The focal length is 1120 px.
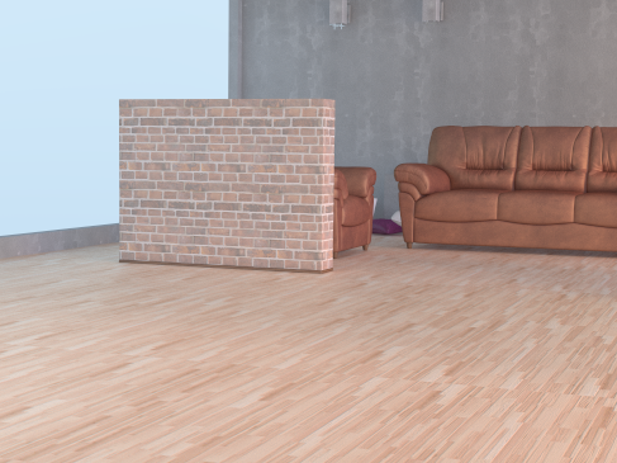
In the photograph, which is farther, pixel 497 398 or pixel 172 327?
pixel 172 327

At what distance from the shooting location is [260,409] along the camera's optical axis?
10.7 feet

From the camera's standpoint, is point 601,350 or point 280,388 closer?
point 280,388

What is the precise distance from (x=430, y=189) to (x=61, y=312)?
4062 millimetres

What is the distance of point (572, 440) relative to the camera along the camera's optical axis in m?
2.96

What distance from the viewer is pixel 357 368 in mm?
3901

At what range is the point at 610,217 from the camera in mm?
8043

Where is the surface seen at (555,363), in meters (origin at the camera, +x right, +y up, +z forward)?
(0.89, -0.48, 4.04)

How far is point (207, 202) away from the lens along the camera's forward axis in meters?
7.09

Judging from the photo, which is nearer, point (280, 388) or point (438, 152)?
point (280, 388)

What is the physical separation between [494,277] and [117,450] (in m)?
4.30

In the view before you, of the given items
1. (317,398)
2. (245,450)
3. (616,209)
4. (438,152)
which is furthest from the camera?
(438,152)

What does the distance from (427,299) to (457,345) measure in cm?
133

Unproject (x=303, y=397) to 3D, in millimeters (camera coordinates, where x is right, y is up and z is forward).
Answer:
(-15, -509, 3433)

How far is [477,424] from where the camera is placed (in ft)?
10.3

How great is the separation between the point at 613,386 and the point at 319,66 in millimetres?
7329

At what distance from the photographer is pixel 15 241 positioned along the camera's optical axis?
765cm

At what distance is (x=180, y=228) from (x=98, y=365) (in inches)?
131

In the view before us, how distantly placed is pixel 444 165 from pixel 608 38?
1.90 m

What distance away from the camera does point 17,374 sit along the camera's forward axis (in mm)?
3718

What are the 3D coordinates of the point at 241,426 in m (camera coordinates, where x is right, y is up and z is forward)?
(-0.18, -0.53, 3.06)

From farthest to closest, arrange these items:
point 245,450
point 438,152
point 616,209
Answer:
point 438,152
point 616,209
point 245,450

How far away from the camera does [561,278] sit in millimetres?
6762
